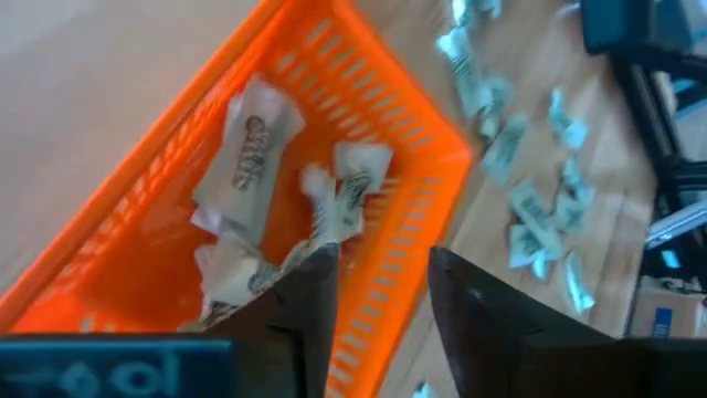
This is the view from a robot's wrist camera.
Query: Out of the surface at [589, 281] and the surface at [232, 276], which one is the farther away?
Result: The surface at [589, 281], it's more distant.
Query: At what distance from the camera does the surface at [582, 269] appear?
Result: The depth is 369 mm.
Query: Based on this photo, what's the distance between the surface at [577, 219] and the surface at [601, 70]?
Result: Estimated: 197 mm.
Query: Given 300 mm, is the surface at [366, 123] nearer the camera than that? (yes/no)
Result: yes
Query: Determine the distance from the surface at [439, 293] to the surface at [232, 276].
Result: About 83 mm, straight-line.
